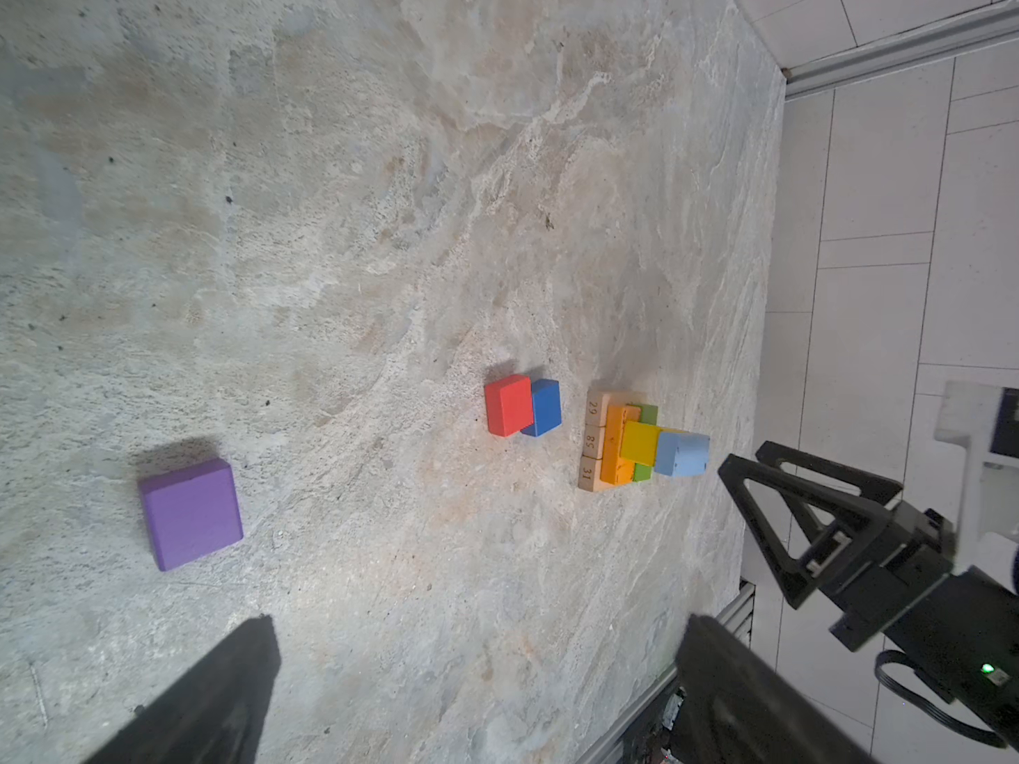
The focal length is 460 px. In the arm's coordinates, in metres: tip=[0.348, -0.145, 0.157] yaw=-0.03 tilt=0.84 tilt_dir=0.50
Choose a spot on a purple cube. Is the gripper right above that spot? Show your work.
Purple cube: at (189, 498)
Spot straight below the gripper: (232, 482)
Gap right in the image ≈ -0.019 m
Gap up in the image ≈ 0.001 m
Image right, in the arm's axes = (cos(yaw), sin(yaw)) = (cos(-0.03), sin(-0.03)) = (1.000, -0.030)
Image up, in the arm's axes = (-sin(yaw), cos(yaw)) = (0.030, 1.000)
Move = gap right × image right + gap up × image up = -0.019 × (1.000, -0.030) + 0.001 × (0.030, 1.000) = (-0.019, 0.002) m
New position = tip + move = (0.348, -0.145) + (-0.019, 0.002) = (0.329, -0.143) m
Length of the move = √((-0.019)² + 0.002²) = 0.019 m
Lined up (within 0.02 m)? 0.019 < 0.02, so yes
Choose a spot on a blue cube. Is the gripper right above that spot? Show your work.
Blue cube: at (546, 408)
Spot straight below the gripper: (232, 482)
Gap right in the image ≈ 0.196 m
Gap up in the image ≈ 0.010 m
Image right, in the arm's axes = (cos(yaw), sin(yaw)) = (cos(-0.03), sin(-0.03)) = (1.000, -0.030)
Image up, in the arm's axes = (-sin(yaw), cos(yaw)) = (0.030, 1.000)
Move = gap right × image right + gap up × image up = 0.196 × (1.000, -0.030) + 0.010 × (0.030, 1.000) = (0.196, 0.004) m
New position = tip + move = (0.348, -0.145) + (0.196, 0.004) = (0.544, -0.141) m
Length of the move = √(0.196² + 0.004²) = 0.196 m
Lined up (within 0.02 m)? 0.196 ≥ 0.02, so no
